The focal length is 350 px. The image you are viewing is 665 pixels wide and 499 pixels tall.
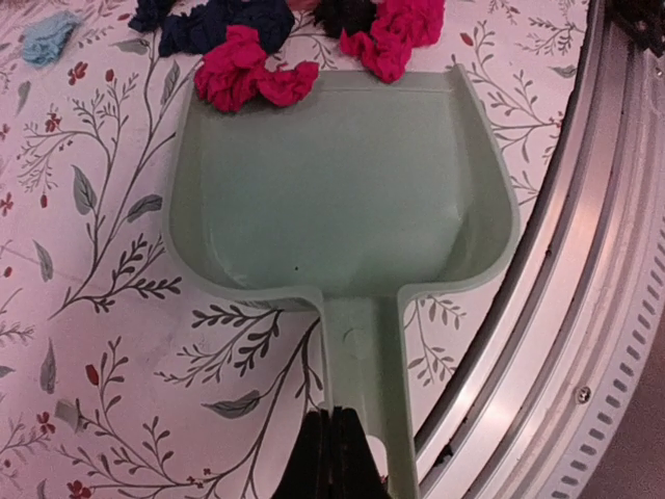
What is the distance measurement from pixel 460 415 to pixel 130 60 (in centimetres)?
26.7

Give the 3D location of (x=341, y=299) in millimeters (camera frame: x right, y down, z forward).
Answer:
(4, 19, 119)

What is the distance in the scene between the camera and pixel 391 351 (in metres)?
0.11

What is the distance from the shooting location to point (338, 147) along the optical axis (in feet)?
0.53

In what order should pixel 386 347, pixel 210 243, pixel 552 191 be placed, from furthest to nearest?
pixel 552 191 → pixel 210 243 → pixel 386 347

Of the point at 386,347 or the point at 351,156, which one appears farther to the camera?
the point at 351,156

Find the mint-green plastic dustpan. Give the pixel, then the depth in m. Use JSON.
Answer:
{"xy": [333, 198], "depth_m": 0.156}

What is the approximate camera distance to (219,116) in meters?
0.16

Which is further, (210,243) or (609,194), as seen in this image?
(609,194)

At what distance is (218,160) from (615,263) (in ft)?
0.76

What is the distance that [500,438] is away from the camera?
152 mm

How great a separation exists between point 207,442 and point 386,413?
9.8 cm

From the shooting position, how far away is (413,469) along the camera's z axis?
88mm

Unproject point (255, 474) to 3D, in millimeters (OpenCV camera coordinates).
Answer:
(-36, 111, 145)

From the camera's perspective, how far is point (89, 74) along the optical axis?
166 millimetres

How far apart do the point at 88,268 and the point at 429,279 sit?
16.6cm

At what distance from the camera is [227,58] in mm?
152

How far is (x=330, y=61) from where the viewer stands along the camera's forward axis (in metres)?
0.17
